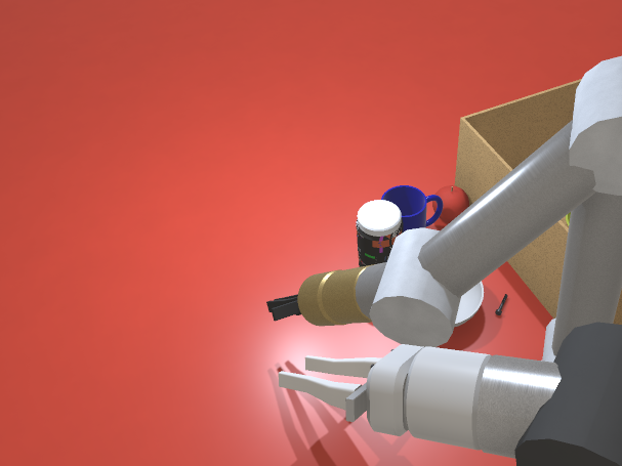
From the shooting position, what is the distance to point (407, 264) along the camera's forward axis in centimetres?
58.6

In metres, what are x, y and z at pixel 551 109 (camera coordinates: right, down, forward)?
(0.410, -0.211, 1.056)

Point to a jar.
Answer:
(377, 230)

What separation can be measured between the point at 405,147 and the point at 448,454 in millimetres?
614

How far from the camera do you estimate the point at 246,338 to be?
959 mm

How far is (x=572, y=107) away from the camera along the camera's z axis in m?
1.072

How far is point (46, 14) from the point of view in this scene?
171.8 cm

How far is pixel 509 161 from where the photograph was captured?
3.635 ft

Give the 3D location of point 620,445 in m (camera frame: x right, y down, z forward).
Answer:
(0.160, 0.110, 0.317)

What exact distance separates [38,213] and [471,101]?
861 millimetres

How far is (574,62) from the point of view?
1.366 metres

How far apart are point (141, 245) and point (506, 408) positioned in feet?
2.790

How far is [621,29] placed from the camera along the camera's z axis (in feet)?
4.734

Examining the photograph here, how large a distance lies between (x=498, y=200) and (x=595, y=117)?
0.350 ft

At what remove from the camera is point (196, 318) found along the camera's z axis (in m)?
0.995
